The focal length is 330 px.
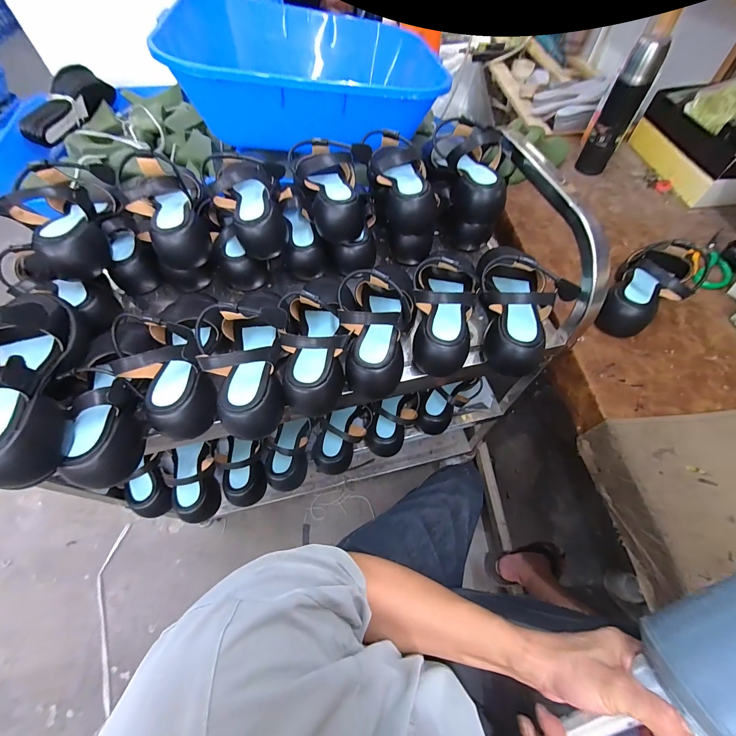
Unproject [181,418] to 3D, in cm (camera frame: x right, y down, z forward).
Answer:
(-23.0, 6.2, 40.1)

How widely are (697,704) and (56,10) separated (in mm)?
1816

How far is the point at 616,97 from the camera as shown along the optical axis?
2.326 feet

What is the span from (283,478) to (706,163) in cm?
111.6

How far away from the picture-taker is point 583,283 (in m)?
0.45

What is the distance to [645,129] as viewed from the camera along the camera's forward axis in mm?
862

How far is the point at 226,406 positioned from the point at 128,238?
16.39 inches

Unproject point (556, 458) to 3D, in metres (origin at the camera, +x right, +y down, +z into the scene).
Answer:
(0.640, 0.309, 1.108)

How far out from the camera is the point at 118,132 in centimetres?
88.9

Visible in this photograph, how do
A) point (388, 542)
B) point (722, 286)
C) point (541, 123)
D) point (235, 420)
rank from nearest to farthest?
point (235, 420) → point (388, 542) → point (722, 286) → point (541, 123)

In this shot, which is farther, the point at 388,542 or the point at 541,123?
the point at 541,123

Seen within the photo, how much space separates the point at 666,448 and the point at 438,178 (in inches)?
22.10

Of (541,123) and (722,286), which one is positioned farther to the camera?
(541,123)

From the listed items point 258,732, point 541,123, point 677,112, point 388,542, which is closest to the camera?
point 258,732

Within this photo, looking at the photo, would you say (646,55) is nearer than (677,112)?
Yes

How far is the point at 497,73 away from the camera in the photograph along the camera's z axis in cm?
118.1

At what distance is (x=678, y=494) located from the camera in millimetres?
418

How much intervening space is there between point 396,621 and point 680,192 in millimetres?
1073

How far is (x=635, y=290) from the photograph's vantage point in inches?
21.44

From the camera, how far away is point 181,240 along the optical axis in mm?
483

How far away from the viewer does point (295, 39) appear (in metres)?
0.92

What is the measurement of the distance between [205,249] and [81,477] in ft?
1.14

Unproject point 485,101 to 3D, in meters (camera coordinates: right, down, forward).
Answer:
(0.506, -1.148, 1.402)
